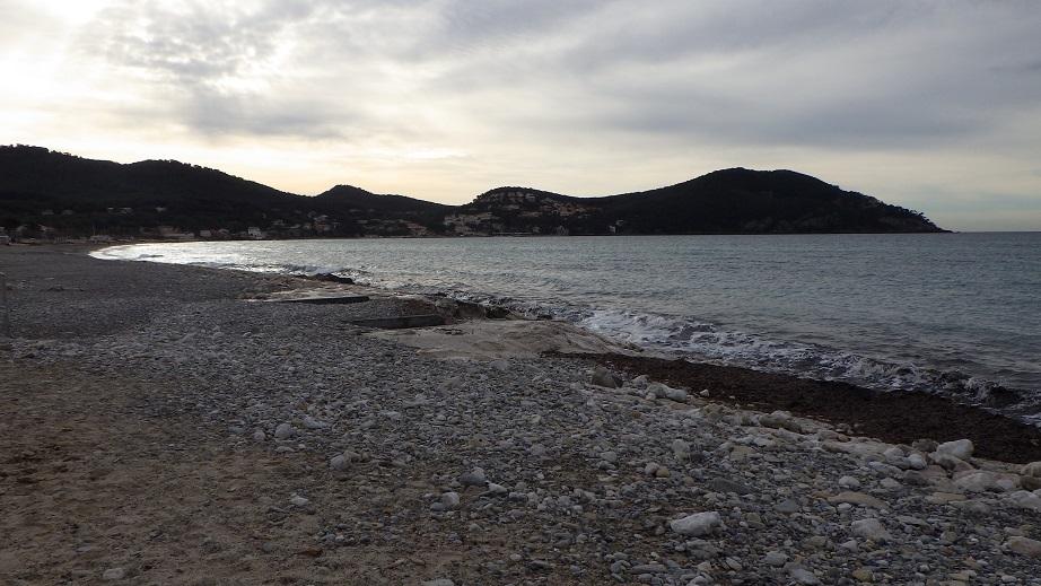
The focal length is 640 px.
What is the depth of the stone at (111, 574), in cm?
418.0
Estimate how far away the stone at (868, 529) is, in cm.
519.1
